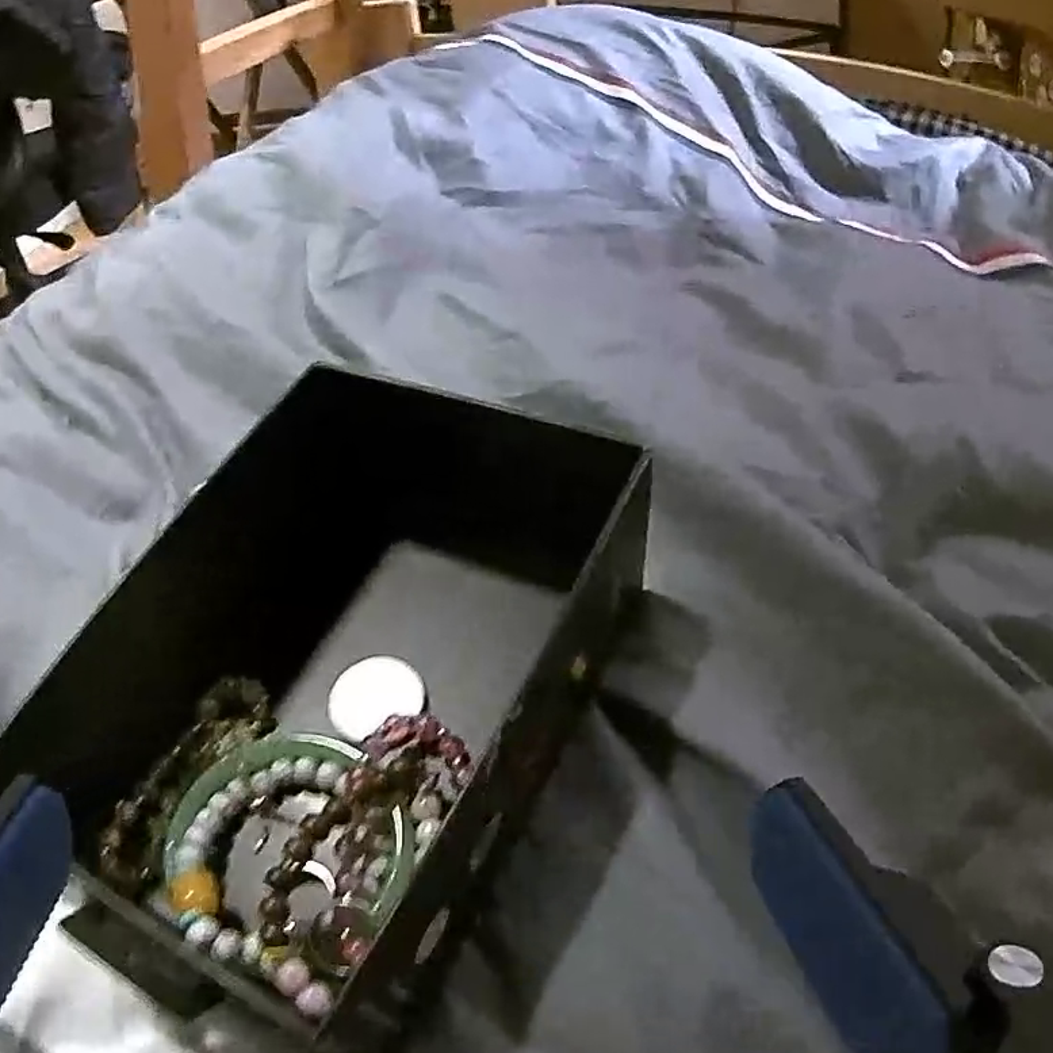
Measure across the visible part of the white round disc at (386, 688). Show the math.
Physical span ≈ 3.2 cm
Endpoints: (328, 716), (419, 674)
Span in the image = √((419 − 328)² + (716 − 674)²) = 100 px
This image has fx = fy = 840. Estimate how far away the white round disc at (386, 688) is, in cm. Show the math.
Distance = focal length × physical span ÷ span in the image = 840 × 3.2 ÷ 100 = 26.9 cm
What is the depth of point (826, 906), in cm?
8.7
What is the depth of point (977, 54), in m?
1.087
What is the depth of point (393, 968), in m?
0.168
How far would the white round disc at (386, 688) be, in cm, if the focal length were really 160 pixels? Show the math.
Distance = focal length × physical span ÷ span in the image = 160 × 3.2 ÷ 100 = 5.1 cm
